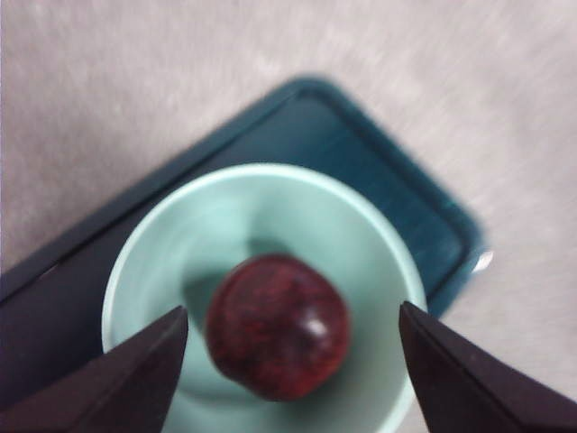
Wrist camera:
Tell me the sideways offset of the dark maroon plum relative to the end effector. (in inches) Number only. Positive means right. -0.3
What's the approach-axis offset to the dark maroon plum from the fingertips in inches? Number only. 0.9
